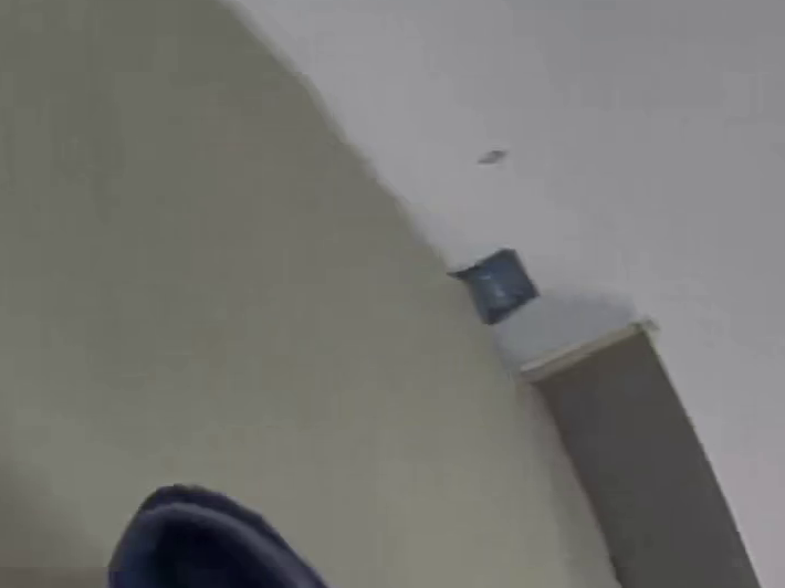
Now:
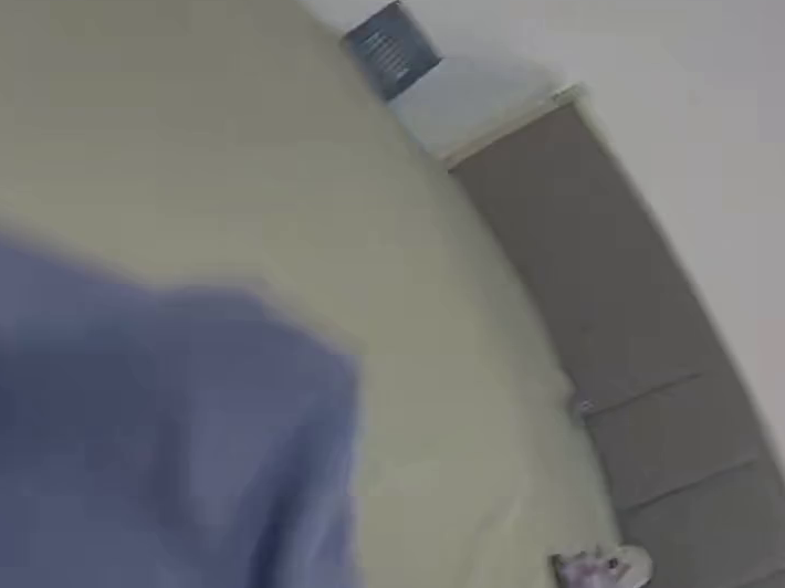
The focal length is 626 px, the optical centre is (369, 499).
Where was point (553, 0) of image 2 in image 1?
[635, 243]
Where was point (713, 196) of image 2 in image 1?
[755, 392]
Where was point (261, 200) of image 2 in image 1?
[464, 545]
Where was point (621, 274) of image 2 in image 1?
[670, 497]
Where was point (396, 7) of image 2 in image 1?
[507, 253]
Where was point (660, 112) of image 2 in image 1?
[715, 327]
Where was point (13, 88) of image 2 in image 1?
[381, 539]
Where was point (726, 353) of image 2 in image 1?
[749, 570]
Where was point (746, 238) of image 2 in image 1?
[782, 424]
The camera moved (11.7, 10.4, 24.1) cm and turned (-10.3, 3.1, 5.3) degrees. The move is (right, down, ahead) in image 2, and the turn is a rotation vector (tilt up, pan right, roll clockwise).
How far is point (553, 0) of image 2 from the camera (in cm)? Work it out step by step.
Same point in image 1: (635, 243)
Lens distortion: too large to triangulate
Depth ≈ 89.5 cm
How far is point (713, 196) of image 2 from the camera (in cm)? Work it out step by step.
Same point in image 1: (755, 392)
Lens distortion: too large to triangulate
Depth ≈ 153.2 cm
